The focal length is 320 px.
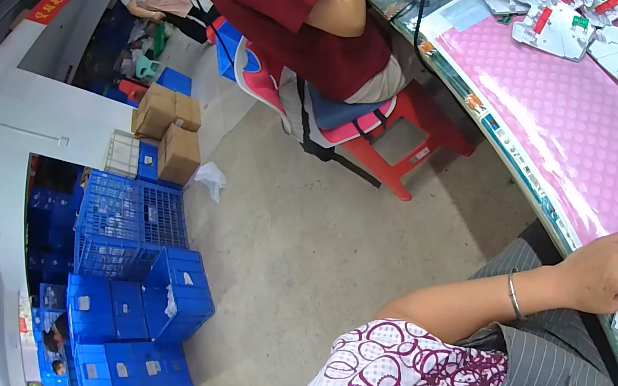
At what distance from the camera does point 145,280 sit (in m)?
2.192

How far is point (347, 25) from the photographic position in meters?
0.523

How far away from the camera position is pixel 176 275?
1.861m

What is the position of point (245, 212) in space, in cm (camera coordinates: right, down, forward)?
(-36.9, 10.6, 183.7)

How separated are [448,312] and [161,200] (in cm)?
238.4

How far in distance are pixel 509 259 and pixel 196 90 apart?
296.5 centimetres

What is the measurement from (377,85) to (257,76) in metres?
0.302

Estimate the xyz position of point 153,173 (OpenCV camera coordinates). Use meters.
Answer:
(-1.254, -0.188, 2.351)

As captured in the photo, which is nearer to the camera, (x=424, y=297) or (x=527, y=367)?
(x=527, y=367)

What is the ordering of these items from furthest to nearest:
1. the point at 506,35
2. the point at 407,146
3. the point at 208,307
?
the point at 208,307 → the point at 407,146 → the point at 506,35

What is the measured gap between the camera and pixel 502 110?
0.359 m

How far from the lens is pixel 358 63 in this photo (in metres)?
0.663

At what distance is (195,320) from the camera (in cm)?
188.7

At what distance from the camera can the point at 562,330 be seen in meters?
0.275

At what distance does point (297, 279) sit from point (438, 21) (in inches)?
50.22

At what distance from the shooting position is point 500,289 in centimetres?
28.5

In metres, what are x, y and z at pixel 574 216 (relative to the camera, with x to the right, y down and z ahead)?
(0.295, 0.018, 0.271)

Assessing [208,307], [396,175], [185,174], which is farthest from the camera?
[185,174]

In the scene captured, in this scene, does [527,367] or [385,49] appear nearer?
[527,367]

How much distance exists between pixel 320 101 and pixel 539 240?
2.263ft

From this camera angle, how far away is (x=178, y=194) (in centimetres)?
247.3

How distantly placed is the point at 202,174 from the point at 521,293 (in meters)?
1.996

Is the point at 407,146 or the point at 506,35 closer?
the point at 506,35
